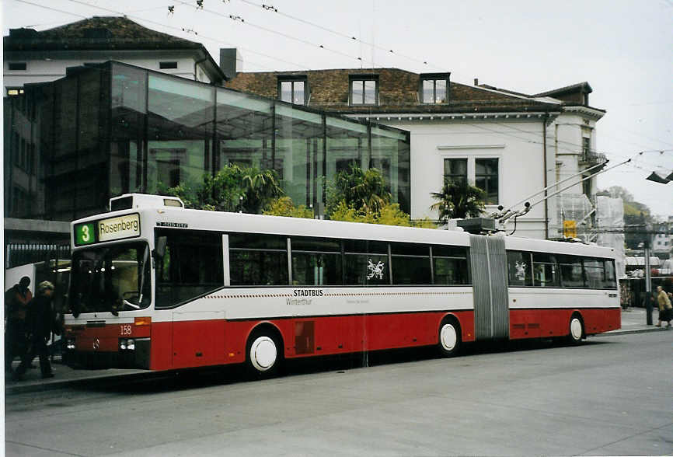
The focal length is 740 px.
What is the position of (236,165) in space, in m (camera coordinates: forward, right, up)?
(24.38, -3.28, 2.05)

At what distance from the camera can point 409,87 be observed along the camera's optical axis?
38250 mm

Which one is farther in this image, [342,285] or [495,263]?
[495,263]

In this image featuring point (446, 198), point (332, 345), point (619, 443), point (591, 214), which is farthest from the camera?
point (446, 198)

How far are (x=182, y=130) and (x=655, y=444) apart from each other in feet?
57.7

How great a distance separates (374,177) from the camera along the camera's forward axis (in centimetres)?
2994

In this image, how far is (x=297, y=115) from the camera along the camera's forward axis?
1096 inches

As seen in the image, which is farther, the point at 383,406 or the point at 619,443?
the point at 383,406

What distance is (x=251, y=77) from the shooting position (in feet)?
80.4

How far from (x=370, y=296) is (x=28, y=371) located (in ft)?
23.8

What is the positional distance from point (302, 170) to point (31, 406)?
17.9 metres

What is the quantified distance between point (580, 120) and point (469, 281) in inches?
332

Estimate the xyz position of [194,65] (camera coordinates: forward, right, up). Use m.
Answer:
(21.11, -4.03, 4.63)

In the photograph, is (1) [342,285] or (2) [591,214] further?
(2) [591,214]

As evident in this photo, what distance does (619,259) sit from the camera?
25.8 metres

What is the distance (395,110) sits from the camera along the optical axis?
120ft

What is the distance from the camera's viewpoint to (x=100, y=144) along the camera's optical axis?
20.2 m

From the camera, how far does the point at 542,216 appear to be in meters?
36.5

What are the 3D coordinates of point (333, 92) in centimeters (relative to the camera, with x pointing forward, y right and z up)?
(3716, -14, 679)

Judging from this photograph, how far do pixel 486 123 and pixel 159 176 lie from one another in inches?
810

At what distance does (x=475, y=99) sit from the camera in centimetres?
3766

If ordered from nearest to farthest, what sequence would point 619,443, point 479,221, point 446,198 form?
point 619,443
point 479,221
point 446,198

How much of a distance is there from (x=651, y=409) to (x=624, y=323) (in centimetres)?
2913
